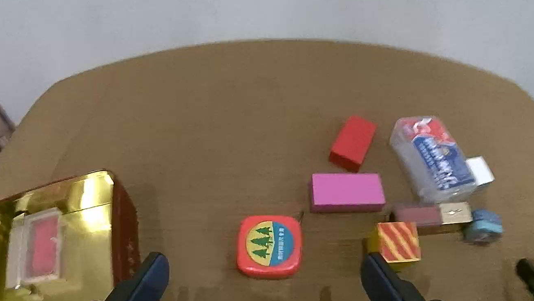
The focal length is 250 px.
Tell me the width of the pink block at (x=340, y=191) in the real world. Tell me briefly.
About 1.2 in.
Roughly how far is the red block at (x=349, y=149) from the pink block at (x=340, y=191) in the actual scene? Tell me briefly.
approx 1.8 in
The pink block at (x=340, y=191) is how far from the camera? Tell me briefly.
Estimated at 7.6 in.
